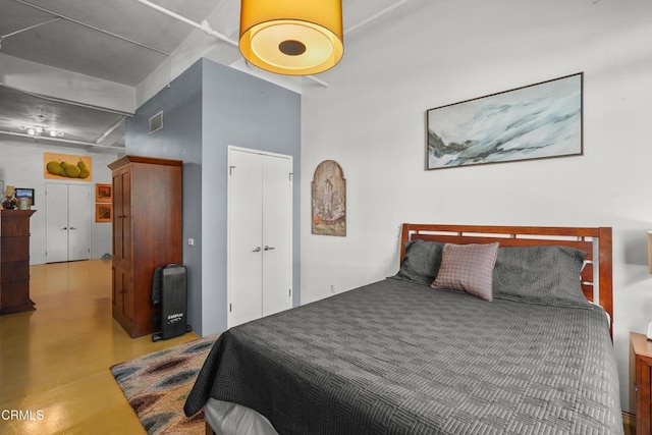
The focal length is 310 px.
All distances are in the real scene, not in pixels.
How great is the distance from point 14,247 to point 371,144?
5.28m

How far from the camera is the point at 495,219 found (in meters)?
2.64

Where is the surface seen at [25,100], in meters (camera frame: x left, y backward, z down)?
(4.85, -4.95, -1.89)

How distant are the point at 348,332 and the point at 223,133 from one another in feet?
9.44

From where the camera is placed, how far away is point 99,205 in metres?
9.18

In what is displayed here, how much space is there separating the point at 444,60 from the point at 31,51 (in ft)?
16.9

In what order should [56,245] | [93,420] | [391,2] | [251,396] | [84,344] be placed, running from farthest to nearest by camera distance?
1. [56,245]
2. [84,344]
3. [391,2]
4. [93,420]
5. [251,396]

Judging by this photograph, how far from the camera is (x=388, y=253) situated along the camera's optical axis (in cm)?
340

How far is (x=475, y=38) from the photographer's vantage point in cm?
271

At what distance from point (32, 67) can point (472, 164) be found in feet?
19.3

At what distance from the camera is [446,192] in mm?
2930

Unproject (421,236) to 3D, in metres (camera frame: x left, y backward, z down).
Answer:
(-0.96, -3.08, 0.19)

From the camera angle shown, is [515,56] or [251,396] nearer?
[251,396]

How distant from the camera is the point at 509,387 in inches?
43.5

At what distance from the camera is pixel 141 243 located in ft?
11.5

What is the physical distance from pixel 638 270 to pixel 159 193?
4461 millimetres

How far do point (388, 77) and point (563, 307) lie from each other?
8.69ft

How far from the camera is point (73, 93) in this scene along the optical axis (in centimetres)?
462

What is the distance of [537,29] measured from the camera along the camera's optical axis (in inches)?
94.4

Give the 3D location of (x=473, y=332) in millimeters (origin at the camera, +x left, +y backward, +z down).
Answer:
(-789, -1642, 617)

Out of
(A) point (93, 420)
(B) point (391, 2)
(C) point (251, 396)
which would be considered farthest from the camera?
(B) point (391, 2)
